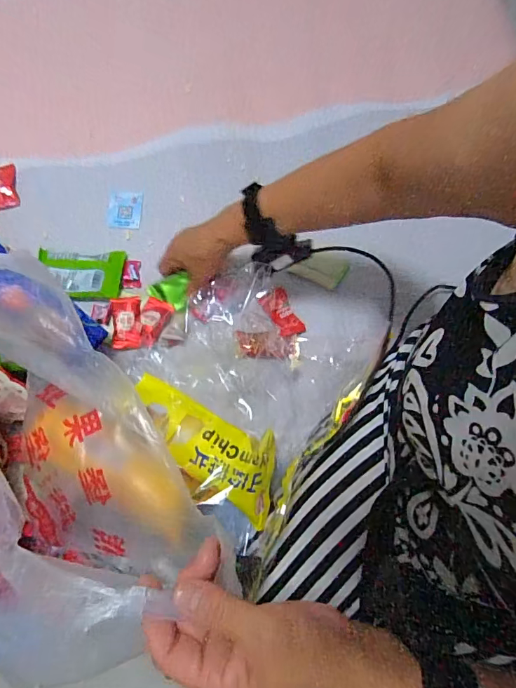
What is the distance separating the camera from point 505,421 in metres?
0.252

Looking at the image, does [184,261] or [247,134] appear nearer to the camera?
[184,261]

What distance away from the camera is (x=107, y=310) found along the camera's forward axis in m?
0.578

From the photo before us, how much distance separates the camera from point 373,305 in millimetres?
590

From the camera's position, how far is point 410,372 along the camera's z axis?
32.9 centimetres

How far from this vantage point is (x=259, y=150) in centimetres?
69.6

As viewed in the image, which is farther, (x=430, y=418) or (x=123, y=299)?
(x=123, y=299)

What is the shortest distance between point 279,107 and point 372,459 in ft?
2.860

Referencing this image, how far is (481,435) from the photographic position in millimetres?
266

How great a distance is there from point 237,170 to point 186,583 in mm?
603

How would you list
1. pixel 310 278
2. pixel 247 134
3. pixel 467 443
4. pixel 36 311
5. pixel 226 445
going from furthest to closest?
1. pixel 247 134
2. pixel 310 278
3. pixel 226 445
4. pixel 36 311
5. pixel 467 443

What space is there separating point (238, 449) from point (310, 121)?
21.54 inches

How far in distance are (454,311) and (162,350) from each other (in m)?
0.372

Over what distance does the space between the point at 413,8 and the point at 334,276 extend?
2.223ft

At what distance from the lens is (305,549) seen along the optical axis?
1.416 feet

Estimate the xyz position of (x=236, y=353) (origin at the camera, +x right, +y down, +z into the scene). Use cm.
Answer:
(-2.9, 1.4, 55.9)

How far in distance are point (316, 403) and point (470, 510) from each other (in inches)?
10.56

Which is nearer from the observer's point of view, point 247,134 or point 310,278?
point 310,278

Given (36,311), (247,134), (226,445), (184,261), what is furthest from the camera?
(247,134)

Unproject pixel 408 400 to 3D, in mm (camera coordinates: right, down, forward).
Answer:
(115, 44, 326)

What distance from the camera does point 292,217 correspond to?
452 millimetres

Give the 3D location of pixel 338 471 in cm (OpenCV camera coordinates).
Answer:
(8.6, 13.8, 44.8)

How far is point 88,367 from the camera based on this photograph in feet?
1.347
